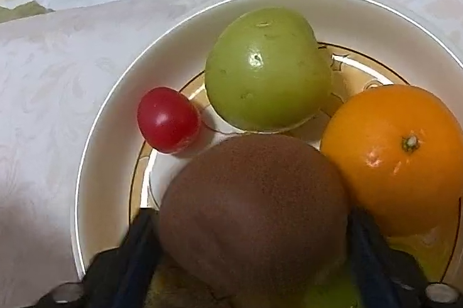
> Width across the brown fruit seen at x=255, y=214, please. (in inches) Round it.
It measures about 2 in.
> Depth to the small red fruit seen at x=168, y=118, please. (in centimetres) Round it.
Close to 18 cm.
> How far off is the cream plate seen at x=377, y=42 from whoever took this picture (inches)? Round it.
Close to 7 in.
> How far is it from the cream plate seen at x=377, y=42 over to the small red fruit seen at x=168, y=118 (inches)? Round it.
About 4 in, straight-line.
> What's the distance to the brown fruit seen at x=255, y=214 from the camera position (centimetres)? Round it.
Close to 9 cm.
